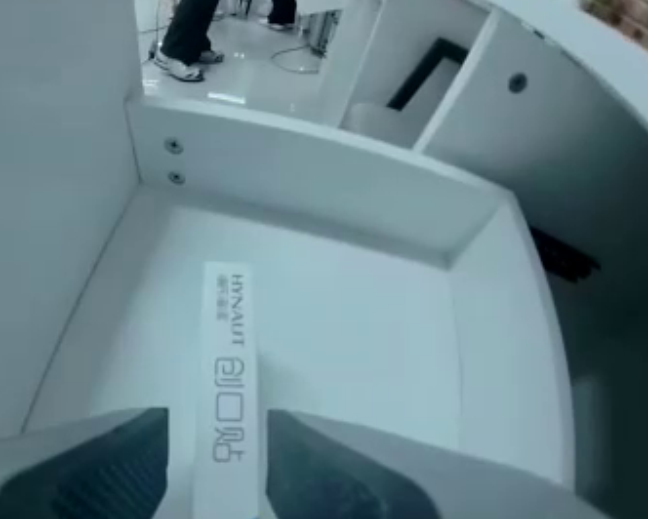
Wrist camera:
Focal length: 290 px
What distance is the surface at (41, 47) from the camera at, in m? Answer in JSON.

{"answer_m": 0.072}

From the camera, how far is the drawer floor near (373, 289), in m? Answer in JSON.

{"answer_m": 0.245}

Find the depth of the surface at (30, 240). Answer in m. Answer in JSON.

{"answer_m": 0.097}

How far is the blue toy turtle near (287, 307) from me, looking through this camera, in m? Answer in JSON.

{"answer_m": null}

